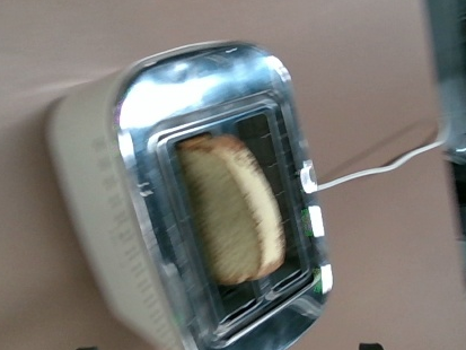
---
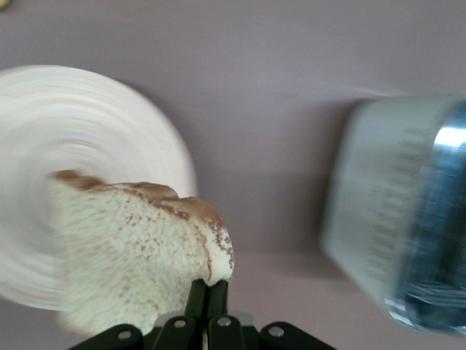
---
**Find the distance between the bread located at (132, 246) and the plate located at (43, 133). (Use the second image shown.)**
About 29.0 centimeters apart.

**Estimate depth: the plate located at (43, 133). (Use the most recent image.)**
That's 37.3 centimeters.

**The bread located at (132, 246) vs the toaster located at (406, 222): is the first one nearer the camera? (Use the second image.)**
Yes.

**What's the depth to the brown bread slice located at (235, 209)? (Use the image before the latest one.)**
Roughly 29.2 centimeters.

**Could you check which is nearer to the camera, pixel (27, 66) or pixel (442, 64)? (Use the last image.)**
I'd say pixel (27, 66).

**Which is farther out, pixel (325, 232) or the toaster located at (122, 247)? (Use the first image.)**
Pixel (325, 232) is deeper.

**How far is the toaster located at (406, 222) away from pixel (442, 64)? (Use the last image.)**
Straight line: 30.1 centimeters.

